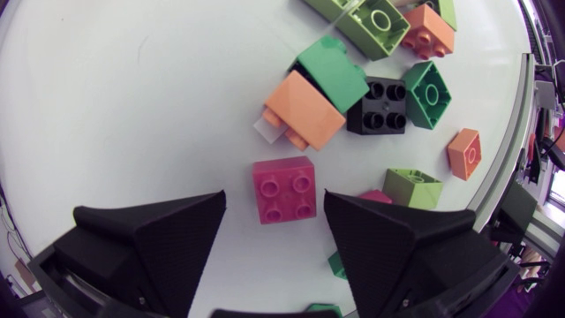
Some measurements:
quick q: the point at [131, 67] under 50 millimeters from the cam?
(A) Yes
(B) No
B
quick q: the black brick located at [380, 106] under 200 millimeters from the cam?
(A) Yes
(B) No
A
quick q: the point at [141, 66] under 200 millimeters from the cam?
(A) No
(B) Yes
B
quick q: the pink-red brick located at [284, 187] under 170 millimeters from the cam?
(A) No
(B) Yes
B
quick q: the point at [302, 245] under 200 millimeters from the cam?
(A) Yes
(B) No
A
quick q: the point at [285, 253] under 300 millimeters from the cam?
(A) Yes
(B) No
A
